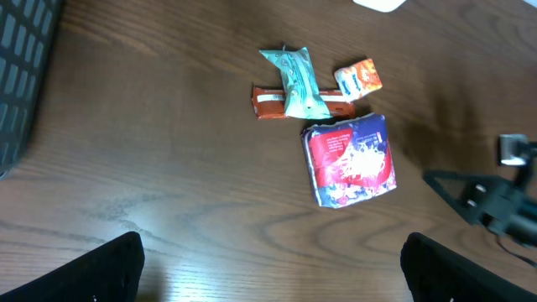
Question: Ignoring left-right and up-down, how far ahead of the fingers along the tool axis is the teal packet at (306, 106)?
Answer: Still 29.7 centimetres.

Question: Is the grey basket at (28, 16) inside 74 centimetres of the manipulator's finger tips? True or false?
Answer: True

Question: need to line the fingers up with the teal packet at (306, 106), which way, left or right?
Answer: The teal packet at (306, 106)? right.

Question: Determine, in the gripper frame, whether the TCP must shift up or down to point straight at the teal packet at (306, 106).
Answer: Move down.

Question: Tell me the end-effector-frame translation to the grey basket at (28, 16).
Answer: The gripper should go 23.0 centimetres left, 7.4 centimetres up and 21.6 centimetres forward.

